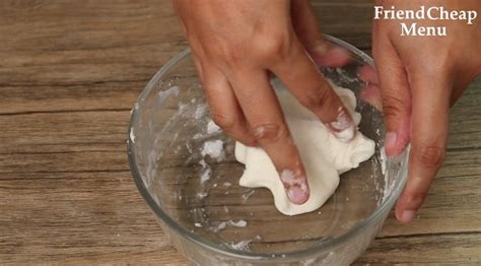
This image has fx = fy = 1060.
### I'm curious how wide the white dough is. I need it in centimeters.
8 cm

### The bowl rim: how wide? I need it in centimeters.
15 cm

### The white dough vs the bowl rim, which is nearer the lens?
the bowl rim

